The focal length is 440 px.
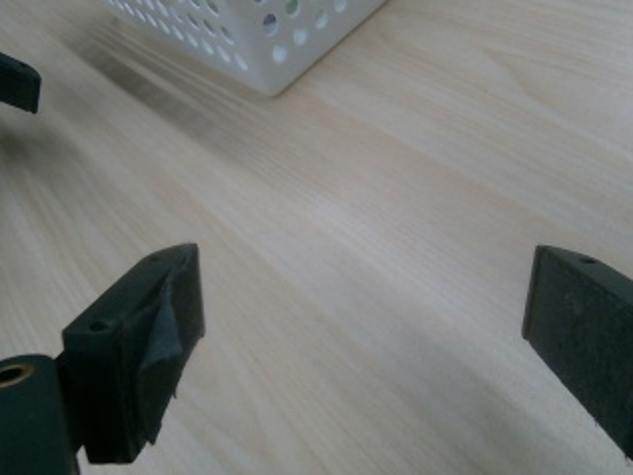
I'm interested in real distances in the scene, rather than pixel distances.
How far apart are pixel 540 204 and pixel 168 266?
0.460ft

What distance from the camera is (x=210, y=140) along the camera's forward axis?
229 millimetres

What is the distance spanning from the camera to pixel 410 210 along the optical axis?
0.177 meters

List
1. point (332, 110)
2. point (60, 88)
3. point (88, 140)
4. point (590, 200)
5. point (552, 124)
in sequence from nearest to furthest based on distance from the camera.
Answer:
point (590, 200)
point (552, 124)
point (332, 110)
point (88, 140)
point (60, 88)

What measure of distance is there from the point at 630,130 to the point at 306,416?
6.55 inches

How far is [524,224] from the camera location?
16.2 centimetres

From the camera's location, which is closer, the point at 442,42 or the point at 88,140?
the point at 442,42

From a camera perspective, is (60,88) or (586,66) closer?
(586,66)

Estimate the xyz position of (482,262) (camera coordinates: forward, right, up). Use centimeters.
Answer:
(15.8, 6.1, -0.9)

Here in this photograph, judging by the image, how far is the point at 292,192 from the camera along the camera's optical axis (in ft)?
0.648

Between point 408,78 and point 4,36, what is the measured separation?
343 millimetres

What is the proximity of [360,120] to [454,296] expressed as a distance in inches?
3.89

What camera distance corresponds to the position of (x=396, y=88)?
21.4 cm

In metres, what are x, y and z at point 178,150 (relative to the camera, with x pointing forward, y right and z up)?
(0.232, -0.073, 0.046)

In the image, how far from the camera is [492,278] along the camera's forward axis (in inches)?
6.08

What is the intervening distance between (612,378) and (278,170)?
6.28 inches

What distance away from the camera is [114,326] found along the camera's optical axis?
65 mm

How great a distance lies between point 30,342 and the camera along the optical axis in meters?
0.192

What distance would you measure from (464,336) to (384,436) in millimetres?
42

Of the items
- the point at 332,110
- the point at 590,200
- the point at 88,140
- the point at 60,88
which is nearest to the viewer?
the point at 590,200

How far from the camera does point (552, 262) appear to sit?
3.49 inches

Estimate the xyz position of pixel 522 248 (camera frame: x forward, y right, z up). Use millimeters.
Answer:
(157, 75, -4)

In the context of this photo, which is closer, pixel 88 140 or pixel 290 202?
pixel 290 202
